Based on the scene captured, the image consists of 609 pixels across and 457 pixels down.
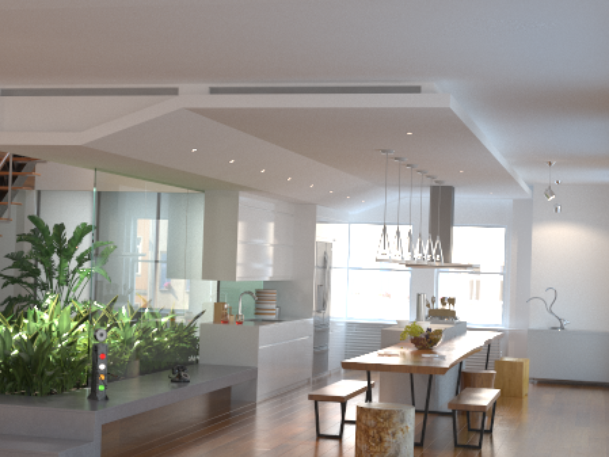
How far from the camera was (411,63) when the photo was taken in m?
7.14

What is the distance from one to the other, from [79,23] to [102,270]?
14.9 ft

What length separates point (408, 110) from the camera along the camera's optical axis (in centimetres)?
790

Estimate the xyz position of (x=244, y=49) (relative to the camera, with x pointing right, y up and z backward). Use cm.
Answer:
(-34, 102, -685)

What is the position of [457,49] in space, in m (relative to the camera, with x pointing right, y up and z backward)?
(0.84, 0.98, -6.66)

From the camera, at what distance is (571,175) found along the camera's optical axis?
15033 mm

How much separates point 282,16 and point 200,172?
4.89m

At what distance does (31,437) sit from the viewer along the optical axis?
8776 millimetres

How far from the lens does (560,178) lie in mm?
15521

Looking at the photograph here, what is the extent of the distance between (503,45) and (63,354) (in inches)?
202

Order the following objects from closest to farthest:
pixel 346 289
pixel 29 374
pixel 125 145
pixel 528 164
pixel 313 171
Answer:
pixel 125 145 → pixel 29 374 → pixel 313 171 → pixel 528 164 → pixel 346 289

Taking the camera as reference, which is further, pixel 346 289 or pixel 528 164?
pixel 346 289

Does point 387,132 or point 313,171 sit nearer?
point 387,132

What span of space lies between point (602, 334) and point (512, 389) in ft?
7.68

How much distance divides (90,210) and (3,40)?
750 cm

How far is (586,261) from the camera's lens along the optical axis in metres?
16.6

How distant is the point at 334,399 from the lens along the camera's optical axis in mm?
10246

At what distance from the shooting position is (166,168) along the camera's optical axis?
33.5 ft

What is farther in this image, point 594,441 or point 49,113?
point 594,441

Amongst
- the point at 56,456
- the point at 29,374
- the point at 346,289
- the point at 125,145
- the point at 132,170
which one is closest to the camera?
the point at 56,456

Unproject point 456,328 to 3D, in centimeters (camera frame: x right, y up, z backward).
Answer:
(181, -120, -1443)

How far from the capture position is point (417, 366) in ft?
32.2

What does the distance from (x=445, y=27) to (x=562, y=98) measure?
258cm
